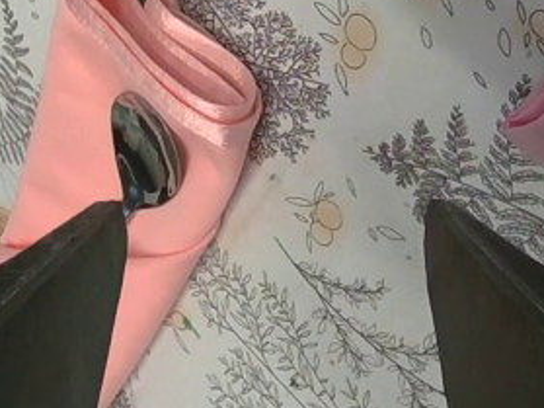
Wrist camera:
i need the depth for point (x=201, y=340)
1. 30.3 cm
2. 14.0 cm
1
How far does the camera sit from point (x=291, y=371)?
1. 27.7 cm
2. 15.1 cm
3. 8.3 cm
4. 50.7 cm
1
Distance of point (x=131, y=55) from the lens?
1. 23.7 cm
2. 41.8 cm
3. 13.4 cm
1
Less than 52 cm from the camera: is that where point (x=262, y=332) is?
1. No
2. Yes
2
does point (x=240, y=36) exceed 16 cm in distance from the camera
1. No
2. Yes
2
